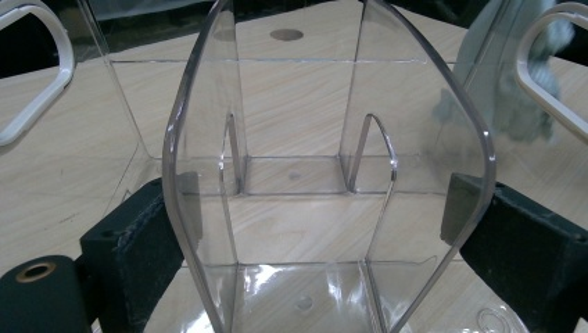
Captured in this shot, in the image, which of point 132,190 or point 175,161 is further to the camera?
point 132,190

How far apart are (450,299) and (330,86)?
0.242 metres

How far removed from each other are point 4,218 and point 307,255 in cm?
21.0

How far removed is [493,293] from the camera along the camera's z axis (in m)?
0.173

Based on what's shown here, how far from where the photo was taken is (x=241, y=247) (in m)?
0.193

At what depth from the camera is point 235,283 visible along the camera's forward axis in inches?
6.64

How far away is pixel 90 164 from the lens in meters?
0.247

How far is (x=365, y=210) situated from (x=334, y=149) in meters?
0.069

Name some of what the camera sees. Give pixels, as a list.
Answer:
- cloth (513, 104)

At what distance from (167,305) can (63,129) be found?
0.708 feet

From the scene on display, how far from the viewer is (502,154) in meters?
0.262

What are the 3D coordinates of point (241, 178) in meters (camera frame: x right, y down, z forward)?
(-0.041, 0.009, 0.235)

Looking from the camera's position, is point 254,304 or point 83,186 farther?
point 83,186

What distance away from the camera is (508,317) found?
0.165 metres

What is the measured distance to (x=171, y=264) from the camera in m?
0.078

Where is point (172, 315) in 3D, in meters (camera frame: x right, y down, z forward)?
(-0.066, 0.081, 0.162)

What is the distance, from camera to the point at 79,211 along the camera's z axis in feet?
0.697

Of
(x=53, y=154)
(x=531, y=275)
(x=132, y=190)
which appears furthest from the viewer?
(x=53, y=154)
